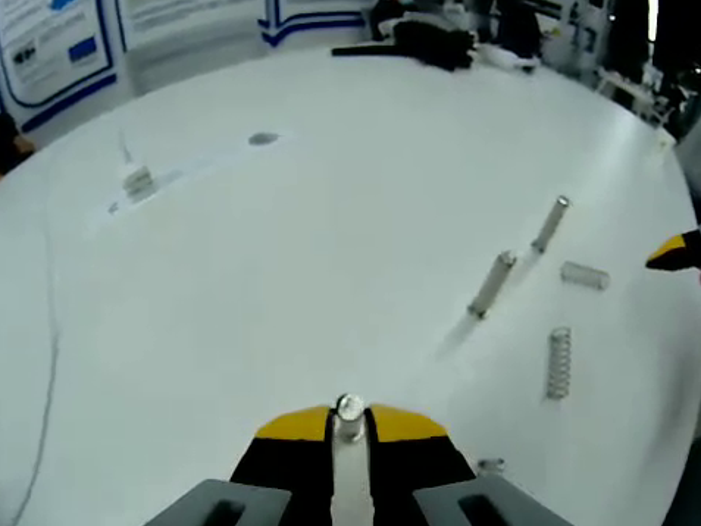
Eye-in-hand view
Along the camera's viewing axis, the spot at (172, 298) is 21.1 centimetres out.
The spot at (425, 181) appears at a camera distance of 31.6 centimetres.
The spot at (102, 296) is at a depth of 20.7 centimetres.
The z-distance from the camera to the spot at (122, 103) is 132.5 centimetres.
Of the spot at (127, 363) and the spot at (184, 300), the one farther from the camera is the spot at (184, 300).
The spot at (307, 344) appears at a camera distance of 19.3 centimetres.
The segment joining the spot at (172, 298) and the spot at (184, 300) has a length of 1.1 centimetres.
